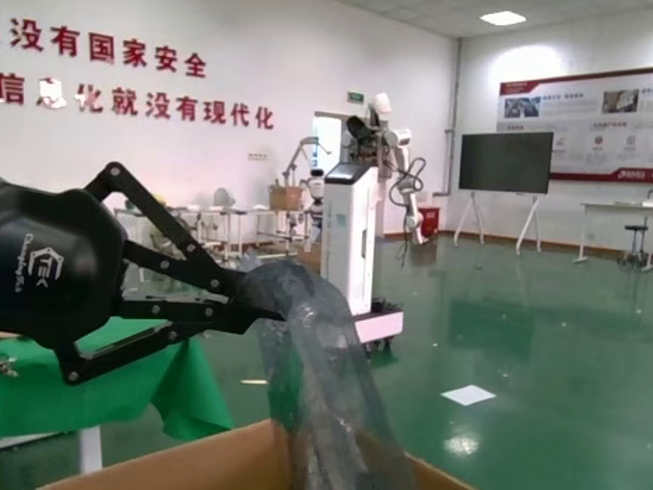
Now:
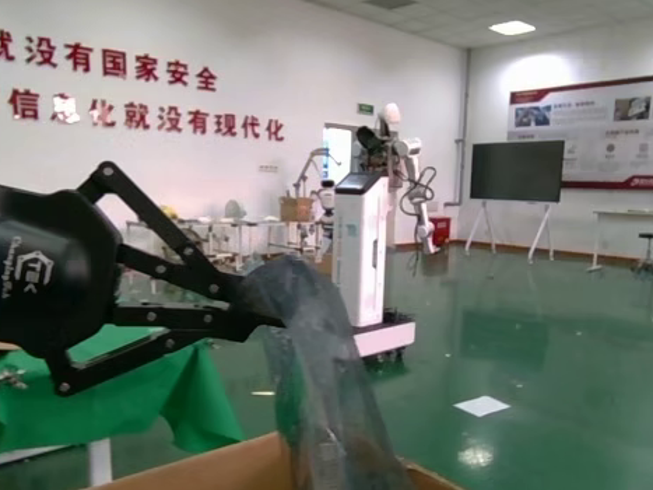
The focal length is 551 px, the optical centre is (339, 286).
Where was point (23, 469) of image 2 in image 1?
[10, 457]
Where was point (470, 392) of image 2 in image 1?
[457, 381]
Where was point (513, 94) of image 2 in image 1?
[503, 85]
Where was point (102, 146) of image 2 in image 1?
[89, 132]
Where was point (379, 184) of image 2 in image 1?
[369, 174]
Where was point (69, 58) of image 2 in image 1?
[55, 41]
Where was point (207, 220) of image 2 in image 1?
[196, 208]
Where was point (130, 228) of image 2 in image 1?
[118, 216]
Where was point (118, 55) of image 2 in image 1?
[105, 39]
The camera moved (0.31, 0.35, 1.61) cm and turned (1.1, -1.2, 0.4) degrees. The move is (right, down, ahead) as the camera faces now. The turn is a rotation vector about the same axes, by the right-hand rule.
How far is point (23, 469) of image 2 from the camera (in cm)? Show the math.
Same point in image 1: (10, 457)
Lens distortion: small
Without the rotation = (10, 457) rotated by (-1.1, 1.2, -0.4) degrees = (25, 469)
Disparity in x = 25 - 23 = 2 px, too small to triangulate
Depth ≈ 218.6 cm
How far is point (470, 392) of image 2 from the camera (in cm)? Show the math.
Same point in image 1: (457, 381)
Lens distortion: small
Without the rotation = (457, 381) rotated by (-1.1, 1.2, -0.4) degrees = (470, 392)
Disparity in x = 470 - 470 = 0 px, too small to triangulate
Depth ≈ 289.6 cm
